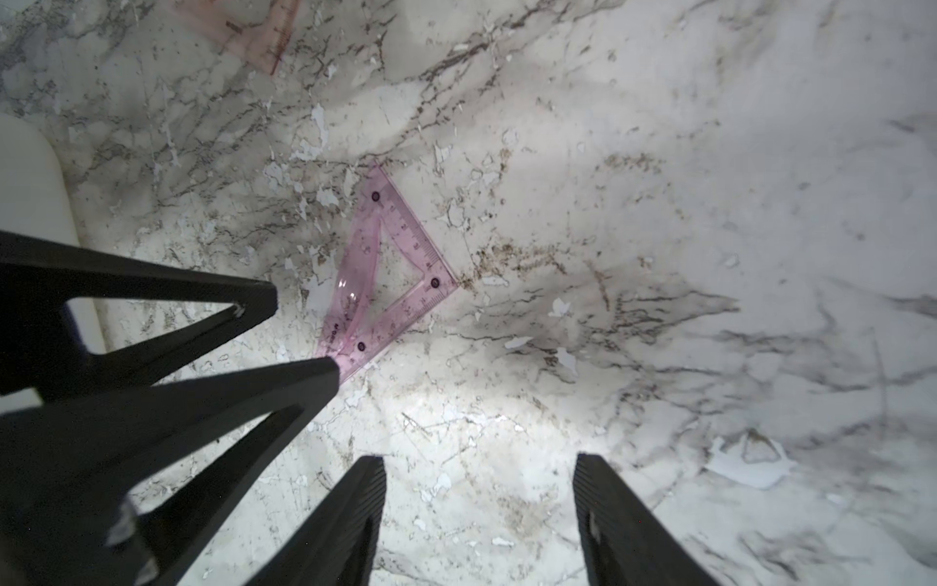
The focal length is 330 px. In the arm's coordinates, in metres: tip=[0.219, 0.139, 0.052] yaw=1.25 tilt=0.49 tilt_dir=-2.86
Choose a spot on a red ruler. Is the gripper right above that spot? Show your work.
Red ruler: at (353, 340)
Spot straight below the gripper: (505, 408)
Gap right in the picture: about -0.076 m
Gap up in the picture: about 0.023 m
Picture right, in the arm's axes = (cos(yaw), sin(yaw)) = (cos(1.25), sin(1.25)) = (0.315, 0.949)
Picture up, in the arm's axes = (-sin(yaw), cos(yaw)) = (-0.949, 0.315)
Move = gap right * picture right + gap up * picture up = -0.076 * (0.315, 0.949) + 0.023 * (-0.949, 0.315) = (-0.046, -0.065) m
Goal = tip + move = (0.219, 0.139) + (-0.046, -0.065) = (0.173, 0.074) m
Length of the move = sqrt((-0.046)^2 + (-0.065)^2) = 0.080 m
Lined up (within 0.02 m)? 0.080 >= 0.02, so no
